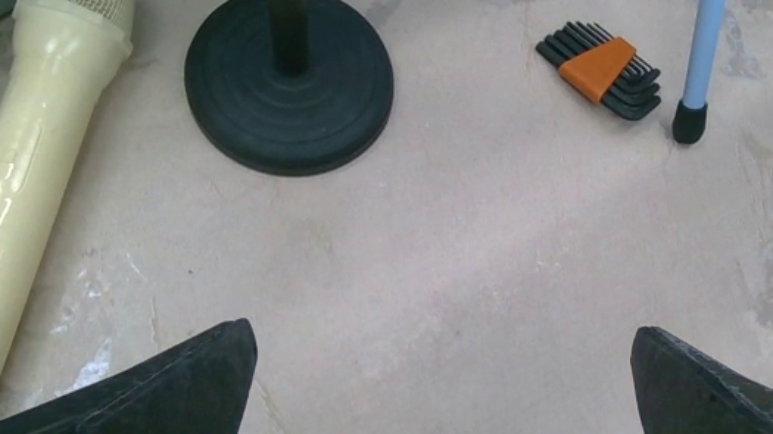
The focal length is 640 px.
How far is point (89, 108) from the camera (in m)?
0.299
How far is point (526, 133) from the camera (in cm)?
37.6
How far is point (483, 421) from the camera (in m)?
0.323
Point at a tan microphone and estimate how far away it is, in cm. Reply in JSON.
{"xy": [77, 6], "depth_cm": 28.8}
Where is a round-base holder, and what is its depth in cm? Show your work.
Location: (293, 125)
Edges: (186, 83), (393, 83)
Apparent size = 393 − 186 = 207 px
True size ≈ 10.7 cm
Depth = focal length × true size ÷ apparent size = 640 × 10.7 ÷ 207 = 33.1 cm
